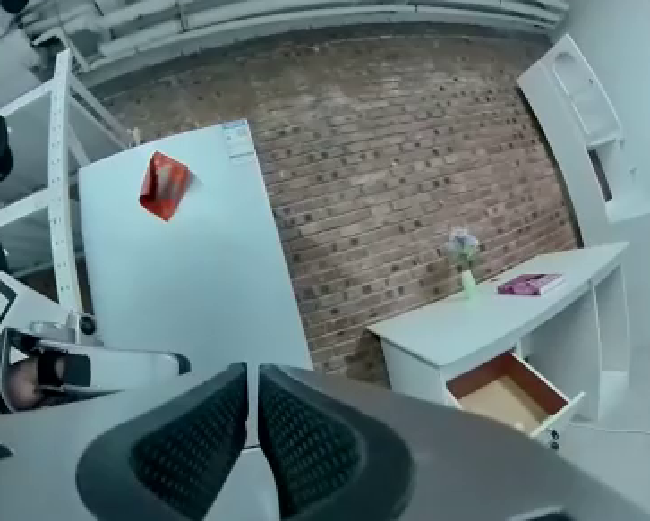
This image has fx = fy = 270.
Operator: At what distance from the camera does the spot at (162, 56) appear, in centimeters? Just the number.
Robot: 123.2
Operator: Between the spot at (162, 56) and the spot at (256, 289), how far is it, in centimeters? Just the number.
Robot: 172.1
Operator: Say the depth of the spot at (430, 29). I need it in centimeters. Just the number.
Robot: 173.0
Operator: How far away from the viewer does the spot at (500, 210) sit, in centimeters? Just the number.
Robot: 165.3
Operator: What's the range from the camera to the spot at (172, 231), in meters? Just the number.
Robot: 0.616
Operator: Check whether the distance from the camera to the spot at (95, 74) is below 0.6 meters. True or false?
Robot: false
